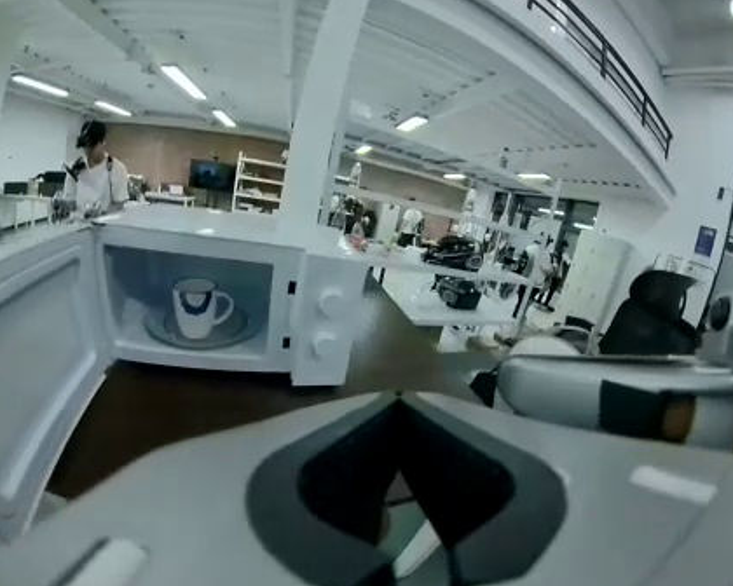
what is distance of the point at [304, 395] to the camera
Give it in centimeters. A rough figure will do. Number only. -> 43
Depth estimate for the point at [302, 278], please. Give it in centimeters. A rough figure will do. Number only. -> 38
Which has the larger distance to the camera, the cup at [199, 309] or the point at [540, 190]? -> point at [540, 190]
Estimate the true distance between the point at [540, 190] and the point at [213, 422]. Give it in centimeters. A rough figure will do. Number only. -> 239
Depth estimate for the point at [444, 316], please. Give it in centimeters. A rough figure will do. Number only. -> 205
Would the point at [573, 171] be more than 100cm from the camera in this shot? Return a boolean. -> true
